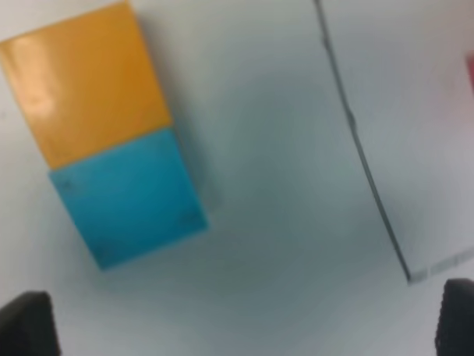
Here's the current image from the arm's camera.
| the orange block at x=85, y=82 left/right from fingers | left: 0.044 m |
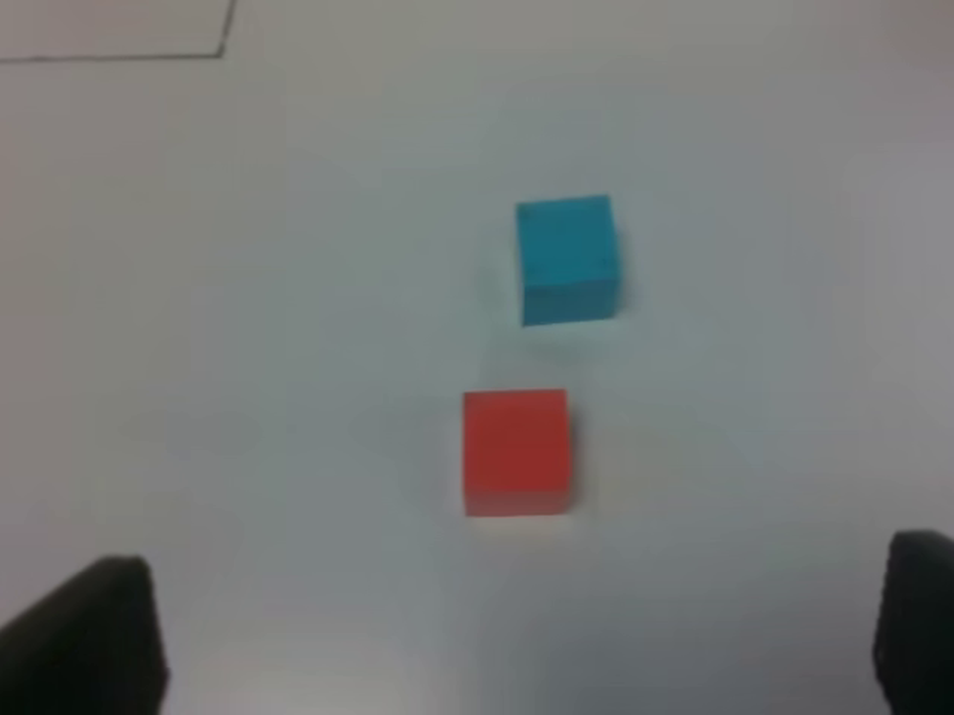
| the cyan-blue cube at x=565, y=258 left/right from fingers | right: 0.040 m |
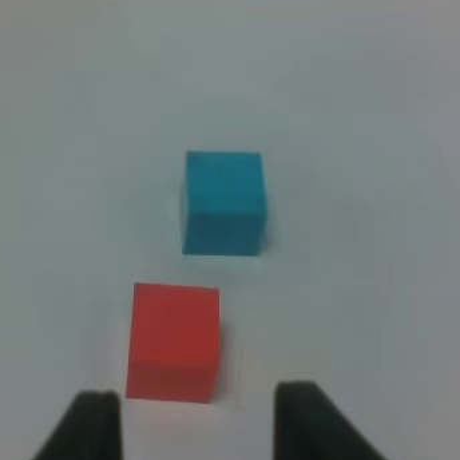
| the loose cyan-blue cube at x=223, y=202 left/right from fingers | right: 0.037 m |
